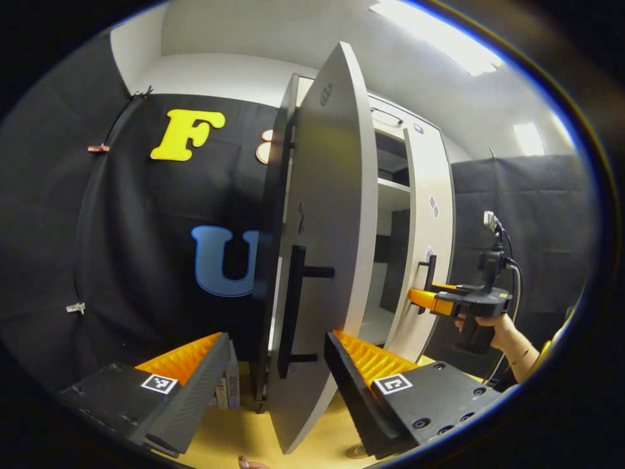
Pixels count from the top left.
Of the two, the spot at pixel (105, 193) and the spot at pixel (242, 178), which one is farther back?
Looks like the spot at pixel (242, 178).
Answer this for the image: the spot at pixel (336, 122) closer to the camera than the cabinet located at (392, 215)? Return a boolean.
True
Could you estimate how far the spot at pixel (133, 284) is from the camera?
It's about 52.6 centimetres away.
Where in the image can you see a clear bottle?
I'd need a view that shows the clear bottle, and this one doesn't.
